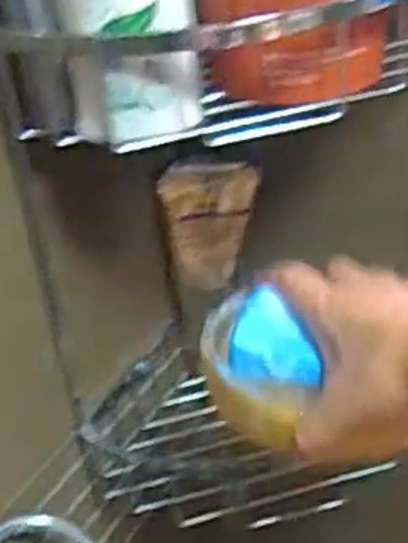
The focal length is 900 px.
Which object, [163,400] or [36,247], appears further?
[163,400]

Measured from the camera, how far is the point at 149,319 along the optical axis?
2.335 ft

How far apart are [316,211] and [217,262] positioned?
0.287ft

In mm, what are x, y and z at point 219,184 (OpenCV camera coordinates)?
(11, -67, 692)

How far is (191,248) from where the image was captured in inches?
27.81

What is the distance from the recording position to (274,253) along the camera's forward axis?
2.332 feet

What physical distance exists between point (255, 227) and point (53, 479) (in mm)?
246

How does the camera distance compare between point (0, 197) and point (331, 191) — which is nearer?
point (0, 197)

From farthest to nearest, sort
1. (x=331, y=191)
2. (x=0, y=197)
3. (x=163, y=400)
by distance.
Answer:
1. (x=163, y=400)
2. (x=331, y=191)
3. (x=0, y=197)

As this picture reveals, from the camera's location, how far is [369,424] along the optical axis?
43.6 cm

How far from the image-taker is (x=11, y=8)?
1.582 feet

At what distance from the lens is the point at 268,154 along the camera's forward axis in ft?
2.259

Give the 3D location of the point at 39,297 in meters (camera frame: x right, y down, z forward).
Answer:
(-0.109, 0.017, 0.590)

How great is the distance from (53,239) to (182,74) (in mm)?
164

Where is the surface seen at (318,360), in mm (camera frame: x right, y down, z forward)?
(61, 47, 480)

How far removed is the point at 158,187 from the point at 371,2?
245mm

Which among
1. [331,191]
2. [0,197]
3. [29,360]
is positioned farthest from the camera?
[331,191]

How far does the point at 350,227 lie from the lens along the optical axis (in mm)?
682

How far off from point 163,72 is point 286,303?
0.141 metres

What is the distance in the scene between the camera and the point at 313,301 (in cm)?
48.1

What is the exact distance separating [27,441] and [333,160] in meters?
0.301

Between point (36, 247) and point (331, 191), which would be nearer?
point (36, 247)

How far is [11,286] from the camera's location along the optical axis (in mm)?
566
